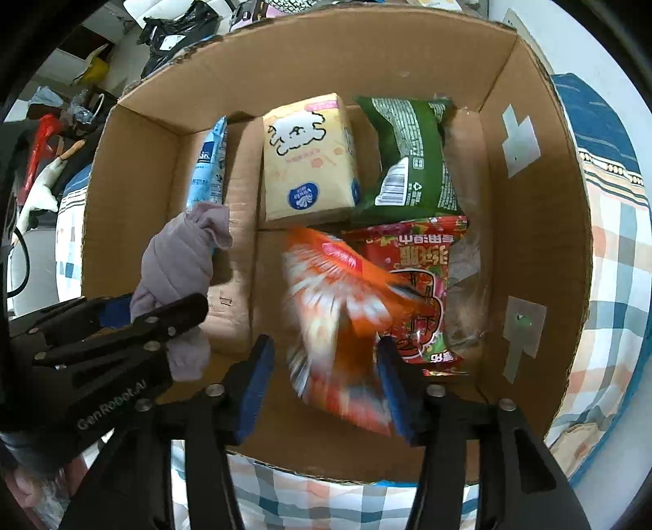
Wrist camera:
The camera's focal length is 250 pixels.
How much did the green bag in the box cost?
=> The photo doesn't show a price I can read, so I can't tell what the green bag cost.
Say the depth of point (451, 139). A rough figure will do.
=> Around 181 mm.
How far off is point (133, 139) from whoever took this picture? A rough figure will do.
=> Around 179 mm.
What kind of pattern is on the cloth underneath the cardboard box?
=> It has a checked plaid pattern.
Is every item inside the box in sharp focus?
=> No, the orange packet is motion-blurred.
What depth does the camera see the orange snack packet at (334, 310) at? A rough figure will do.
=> Around 121 mm.
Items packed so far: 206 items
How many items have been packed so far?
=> 206 items
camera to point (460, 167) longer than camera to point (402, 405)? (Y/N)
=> Y.
